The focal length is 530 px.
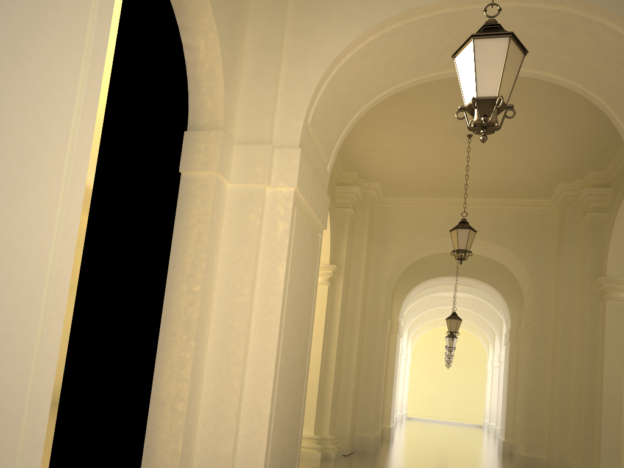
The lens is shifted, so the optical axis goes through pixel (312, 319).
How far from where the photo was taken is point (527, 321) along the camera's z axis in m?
13.4

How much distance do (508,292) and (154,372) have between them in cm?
1461

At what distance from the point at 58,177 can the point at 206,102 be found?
3.57 metres

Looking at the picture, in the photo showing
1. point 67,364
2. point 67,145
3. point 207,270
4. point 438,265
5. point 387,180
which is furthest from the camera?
point 438,265

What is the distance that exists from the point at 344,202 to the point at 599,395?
22.4 ft

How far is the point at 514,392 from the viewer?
16.9 metres

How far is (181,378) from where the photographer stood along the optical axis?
5.13 metres

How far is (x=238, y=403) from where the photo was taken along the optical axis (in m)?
5.28

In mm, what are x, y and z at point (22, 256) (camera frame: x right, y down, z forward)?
(-1151, -250, 2119)

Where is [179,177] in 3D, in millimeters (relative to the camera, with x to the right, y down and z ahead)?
(-1349, -1441, 5434)

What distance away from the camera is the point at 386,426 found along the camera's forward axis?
17.7 m

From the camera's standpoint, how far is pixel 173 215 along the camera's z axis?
17.6ft

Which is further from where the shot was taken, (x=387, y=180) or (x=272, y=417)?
(x=387, y=180)

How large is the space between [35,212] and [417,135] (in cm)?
943

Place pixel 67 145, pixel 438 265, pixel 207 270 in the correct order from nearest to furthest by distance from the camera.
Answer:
pixel 67 145, pixel 207 270, pixel 438 265

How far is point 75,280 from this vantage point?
61.9 ft

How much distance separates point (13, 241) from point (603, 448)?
10.9 meters

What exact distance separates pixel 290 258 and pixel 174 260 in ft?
3.89

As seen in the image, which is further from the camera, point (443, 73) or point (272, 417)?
point (443, 73)

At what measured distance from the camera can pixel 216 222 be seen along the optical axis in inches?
214

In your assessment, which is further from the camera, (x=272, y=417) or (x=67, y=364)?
(x=272, y=417)

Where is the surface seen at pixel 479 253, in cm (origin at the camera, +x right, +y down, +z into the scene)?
(459, -181, 1465)

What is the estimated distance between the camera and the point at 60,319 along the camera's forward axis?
7.71ft
